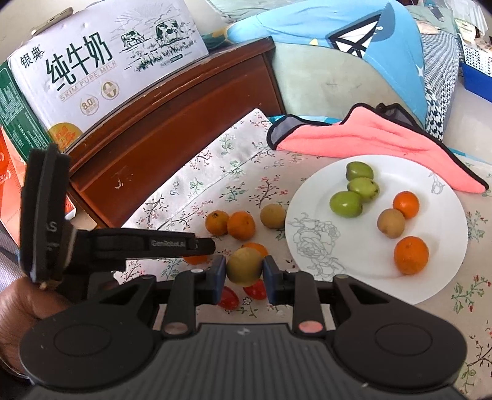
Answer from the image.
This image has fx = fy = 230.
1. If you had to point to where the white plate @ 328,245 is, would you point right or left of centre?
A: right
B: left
A: right
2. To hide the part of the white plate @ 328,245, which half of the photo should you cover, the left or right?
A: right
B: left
A: right
